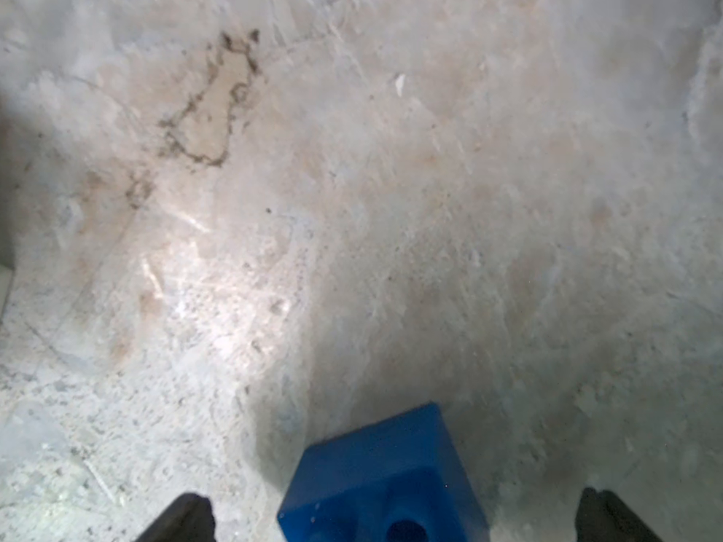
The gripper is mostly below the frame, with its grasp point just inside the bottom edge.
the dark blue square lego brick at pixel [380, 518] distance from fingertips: 0.9 cm
